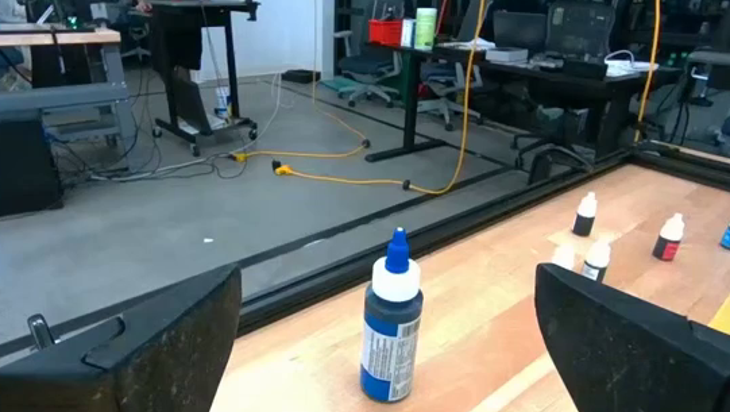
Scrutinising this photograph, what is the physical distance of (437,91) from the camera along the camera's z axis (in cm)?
364.2

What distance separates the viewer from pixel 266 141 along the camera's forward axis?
10.414 feet

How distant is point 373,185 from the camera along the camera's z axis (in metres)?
2.58

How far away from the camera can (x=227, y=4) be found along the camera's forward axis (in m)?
2.64

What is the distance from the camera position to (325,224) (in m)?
2.13

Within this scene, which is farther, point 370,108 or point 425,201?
point 370,108

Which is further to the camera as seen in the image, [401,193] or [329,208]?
[401,193]

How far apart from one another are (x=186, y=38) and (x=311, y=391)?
3031mm

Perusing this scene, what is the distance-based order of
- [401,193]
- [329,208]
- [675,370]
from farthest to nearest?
1. [401,193]
2. [329,208]
3. [675,370]

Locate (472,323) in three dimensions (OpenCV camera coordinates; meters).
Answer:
(0.086, 0.095, 0.353)

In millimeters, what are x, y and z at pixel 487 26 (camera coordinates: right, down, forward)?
(782, -1148, 2821)

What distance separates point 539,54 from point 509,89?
1.22m

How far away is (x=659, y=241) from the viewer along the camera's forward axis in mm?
459

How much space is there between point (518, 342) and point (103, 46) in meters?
2.42

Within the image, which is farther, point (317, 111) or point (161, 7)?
point (317, 111)

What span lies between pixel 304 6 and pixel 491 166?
2792mm

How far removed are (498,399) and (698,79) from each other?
3.418ft

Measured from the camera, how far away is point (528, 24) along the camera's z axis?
8.323 feet

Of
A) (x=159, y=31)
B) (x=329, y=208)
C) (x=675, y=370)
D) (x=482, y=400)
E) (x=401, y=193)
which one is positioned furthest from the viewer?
(x=159, y=31)

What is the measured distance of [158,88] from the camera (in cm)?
361.6

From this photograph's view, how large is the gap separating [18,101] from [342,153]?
182.2 centimetres

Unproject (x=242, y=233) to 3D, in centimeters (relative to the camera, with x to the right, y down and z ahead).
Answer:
(-57.8, 12.7, 203.1)

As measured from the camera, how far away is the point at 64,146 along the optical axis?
9.213 feet
